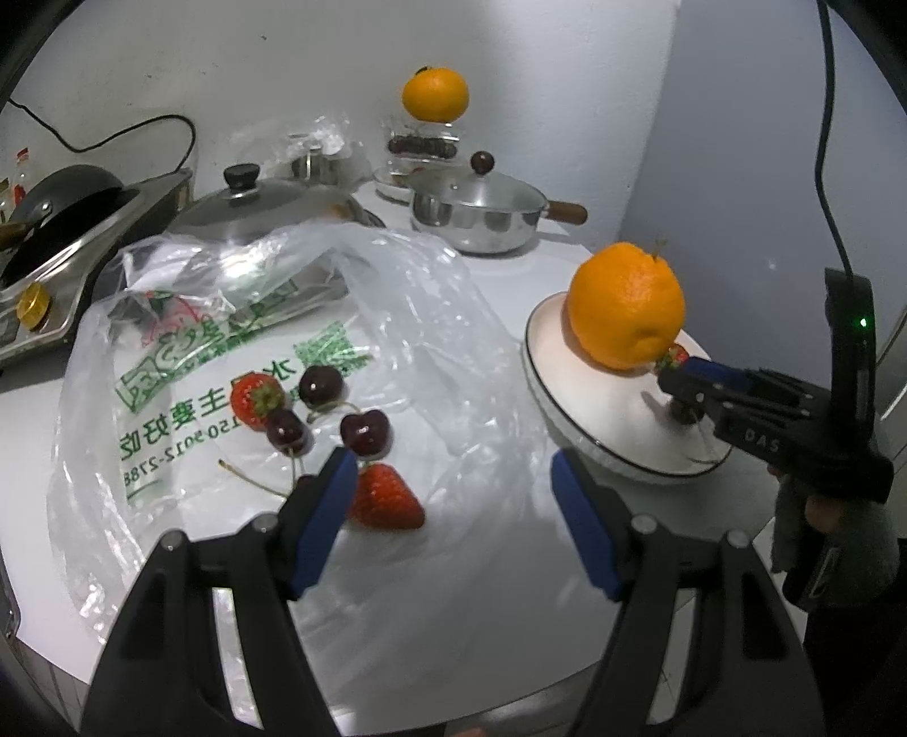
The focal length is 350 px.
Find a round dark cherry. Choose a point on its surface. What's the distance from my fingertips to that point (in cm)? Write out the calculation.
Where the fingertips would meet: at (450, 457), depth ~ 13.1 cm
Round dark cherry: at (322, 382), depth ~ 19.8 cm
Ahead = object depth - fingertip depth = 19.8 - 13.1 = 6.7 cm
Right of the fingertips ~ -7.7 cm
Down from the fingertips ~ -2.6 cm
Total distance = sqrt(ahead**2 + right**2 + down**2) = sqrt(6.7**2 + (-7.7)**2 + (-2.6)**2) = 10.5 cm
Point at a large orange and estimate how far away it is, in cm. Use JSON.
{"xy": [624, 297], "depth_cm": 20.7}
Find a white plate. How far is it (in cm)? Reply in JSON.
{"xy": [615, 418], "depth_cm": 22.3}
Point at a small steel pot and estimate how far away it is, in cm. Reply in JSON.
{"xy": [483, 211], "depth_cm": 32.9}
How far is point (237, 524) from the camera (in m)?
0.146
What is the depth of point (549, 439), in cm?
21.5
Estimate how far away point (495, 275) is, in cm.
35.3
